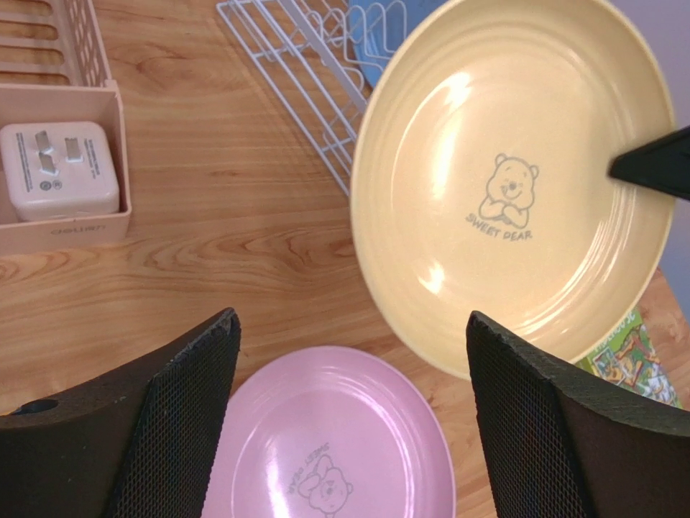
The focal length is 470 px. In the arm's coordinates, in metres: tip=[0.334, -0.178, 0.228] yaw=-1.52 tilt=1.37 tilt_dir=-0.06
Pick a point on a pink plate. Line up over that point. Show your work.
Pink plate: pixel (330, 443)
Going straight down, the gripper lands at: (207, 418)
Gap right in the image ≈ 0.092 m
Gap up in the image ≈ -0.012 m
Image right, in the arm's axes = (cos(yaw), sin(yaw)) = (cos(-1.52), sin(-1.52)) = (0.051, -0.999)
Image up, in the arm's axes = (-sin(yaw), cos(yaw)) = (0.999, 0.051)
Move = gap right * image right + gap up * image up = 0.092 * (0.051, -0.999) + (-0.012) * (0.999, 0.051) = (-0.007, -0.093) m
New position = tip + move = (0.334, -0.178) + (-0.007, -0.093) = (0.327, -0.271) m
Length of the move = sqrt((-0.007)^2 + (-0.093)^2) = 0.093 m
Already lined up (within 0.02 m)? 0.093 >= 0.02, so no
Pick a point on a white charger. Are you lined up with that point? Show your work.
White charger: pixel (58, 170)
Going straight down, the gripper lands at: (207, 418)
Gap right in the image ≈ -0.120 m
Gap up in the image ≈ 0.122 m
Image right, in the arm's axes = (cos(yaw), sin(yaw)) = (cos(-1.52), sin(-1.52)) = (0.051, -0.999)
Image up, in the arm's axes = (-sin(yaw), cos(yaw)) = (0.999, 0.051)
Move = gap right * image right + gap up * image up = -0.120 * (0.051, -0.999) + 0.122 * (0.999, 0.051) = (0.116, 0.126) m
New position = tip + move = (0.334, -0.178) + (0.116, 0.126) = (0.450, -0.052) m
Length of the move = sqrt(0.116^2 + 0.126^2) = 0.171 m
Lined up (within 0.02 m)? 0.171 >= 0.02, so no
